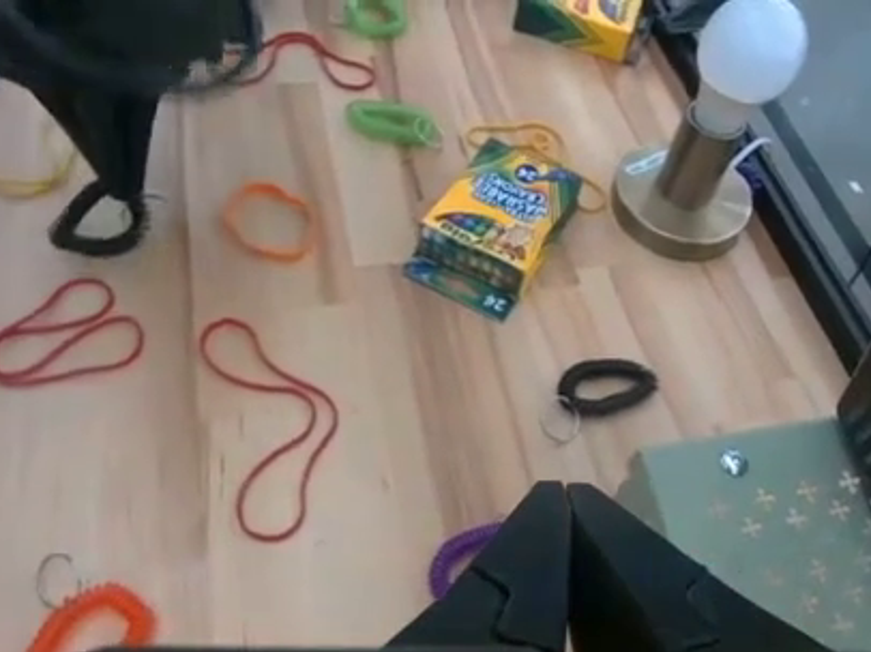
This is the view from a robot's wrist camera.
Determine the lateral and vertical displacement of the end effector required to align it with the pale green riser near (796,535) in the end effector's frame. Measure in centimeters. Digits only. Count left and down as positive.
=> -7.6, 5.7
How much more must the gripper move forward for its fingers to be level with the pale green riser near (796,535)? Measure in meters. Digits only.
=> 0.083
